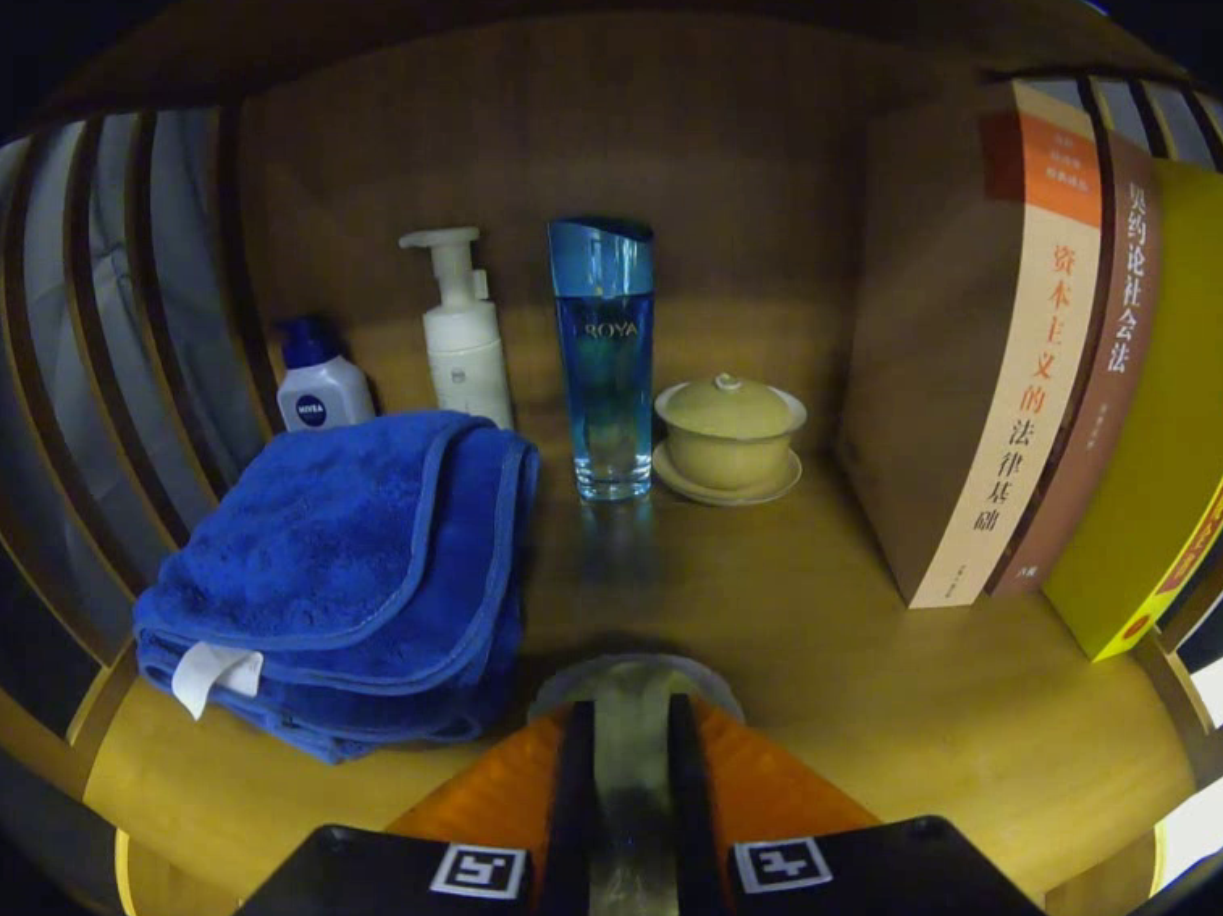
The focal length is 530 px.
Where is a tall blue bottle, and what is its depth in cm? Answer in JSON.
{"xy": [601, 361], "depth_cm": 28.2}
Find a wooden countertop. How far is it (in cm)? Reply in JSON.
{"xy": [897, 708], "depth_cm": 19.2}
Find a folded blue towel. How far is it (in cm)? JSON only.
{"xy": [349, 580], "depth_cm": 17.6}
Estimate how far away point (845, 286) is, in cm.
31.1
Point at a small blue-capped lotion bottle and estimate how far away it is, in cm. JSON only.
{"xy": [322, 385], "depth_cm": 30.8}
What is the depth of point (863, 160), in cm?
24.6
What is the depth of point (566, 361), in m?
0.291
